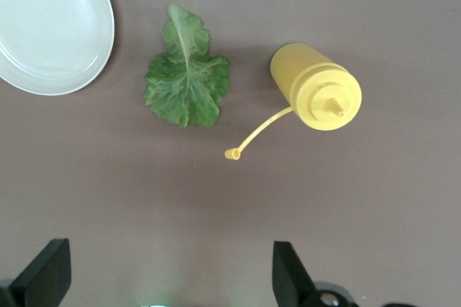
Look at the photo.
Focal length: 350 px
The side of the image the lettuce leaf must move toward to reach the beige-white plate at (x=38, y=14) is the left.
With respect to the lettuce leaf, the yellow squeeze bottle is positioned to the right in the frame.
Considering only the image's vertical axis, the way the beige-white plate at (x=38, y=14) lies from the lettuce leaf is up.
